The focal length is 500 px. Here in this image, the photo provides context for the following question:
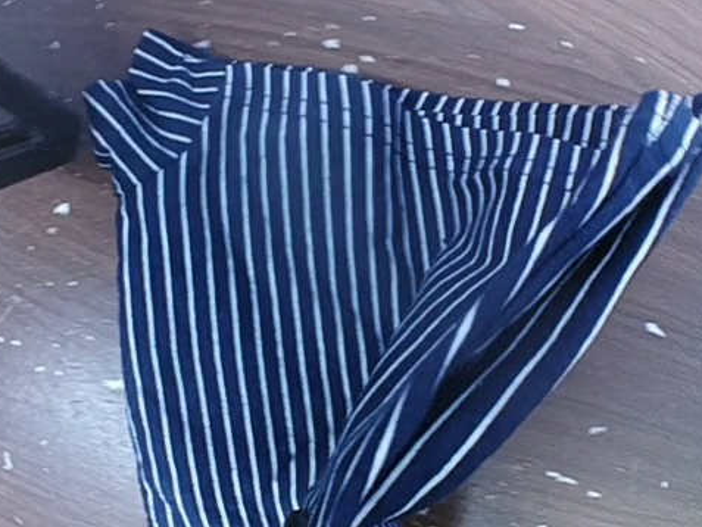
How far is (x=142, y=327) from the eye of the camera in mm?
154

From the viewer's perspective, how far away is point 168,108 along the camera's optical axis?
0.156m

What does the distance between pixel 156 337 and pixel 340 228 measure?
69 mm

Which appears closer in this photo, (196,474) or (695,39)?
(196,474)

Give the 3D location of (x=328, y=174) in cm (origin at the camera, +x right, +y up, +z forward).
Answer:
(-0.7, 2.8, 15.4)

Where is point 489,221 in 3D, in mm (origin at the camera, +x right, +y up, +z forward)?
(40, 12, 142)

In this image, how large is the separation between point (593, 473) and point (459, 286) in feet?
0.321

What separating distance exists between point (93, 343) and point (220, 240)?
0.196ft

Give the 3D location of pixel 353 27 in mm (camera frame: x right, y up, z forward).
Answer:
(2, 85, 166)

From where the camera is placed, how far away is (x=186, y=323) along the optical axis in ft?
0.500

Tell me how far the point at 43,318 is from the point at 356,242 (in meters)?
0.116

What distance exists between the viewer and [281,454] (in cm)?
14.8

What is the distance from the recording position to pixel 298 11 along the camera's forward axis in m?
0.166

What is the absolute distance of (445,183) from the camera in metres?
0.154

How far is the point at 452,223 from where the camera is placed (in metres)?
0.151

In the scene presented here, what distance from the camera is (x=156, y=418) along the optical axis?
15.2cm

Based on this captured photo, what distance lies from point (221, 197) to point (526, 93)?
113 mm

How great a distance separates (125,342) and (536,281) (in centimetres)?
12.9

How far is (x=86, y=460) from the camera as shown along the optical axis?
154mm
